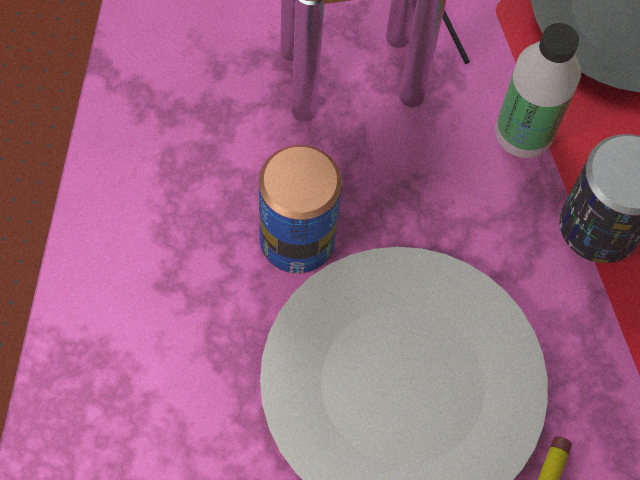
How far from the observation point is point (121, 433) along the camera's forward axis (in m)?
1.02

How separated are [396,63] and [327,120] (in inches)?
3.56

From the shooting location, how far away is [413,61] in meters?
1.09

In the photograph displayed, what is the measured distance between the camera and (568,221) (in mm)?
1079

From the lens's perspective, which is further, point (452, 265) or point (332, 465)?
point (452, 265)

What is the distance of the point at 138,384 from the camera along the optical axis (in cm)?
103.9

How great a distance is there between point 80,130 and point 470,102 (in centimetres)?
36.1

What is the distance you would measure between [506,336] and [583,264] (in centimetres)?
10.5

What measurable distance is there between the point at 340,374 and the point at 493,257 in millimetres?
175

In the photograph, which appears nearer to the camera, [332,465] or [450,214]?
[332,465]

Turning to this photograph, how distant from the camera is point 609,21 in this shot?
119.7cm

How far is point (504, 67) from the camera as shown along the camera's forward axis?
117.7 centimetres

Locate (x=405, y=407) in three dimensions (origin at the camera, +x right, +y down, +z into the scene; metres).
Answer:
(0.071, 0.139, 1.036)

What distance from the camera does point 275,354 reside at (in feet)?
3.41

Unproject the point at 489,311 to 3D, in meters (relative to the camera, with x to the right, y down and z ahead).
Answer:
(0.145, 0.061, 1.064)

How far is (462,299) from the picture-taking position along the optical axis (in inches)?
42.10

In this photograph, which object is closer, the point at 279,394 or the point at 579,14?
the point at 279,394
